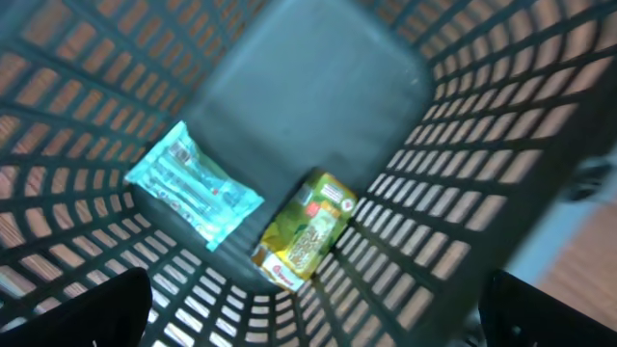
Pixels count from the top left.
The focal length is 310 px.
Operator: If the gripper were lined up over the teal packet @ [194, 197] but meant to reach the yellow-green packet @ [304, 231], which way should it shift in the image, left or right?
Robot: right
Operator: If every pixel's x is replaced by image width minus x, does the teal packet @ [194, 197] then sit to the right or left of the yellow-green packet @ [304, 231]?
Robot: right
